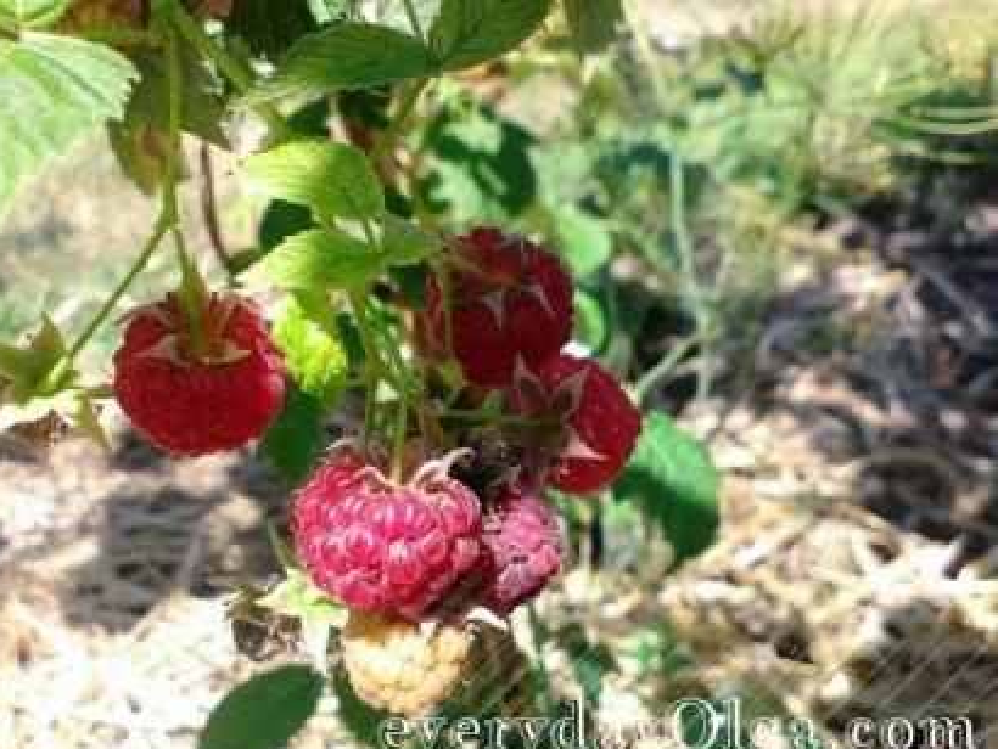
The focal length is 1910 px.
Input: need width of the raspberry cluster
Roughly is fine.
Output: roughly 2in
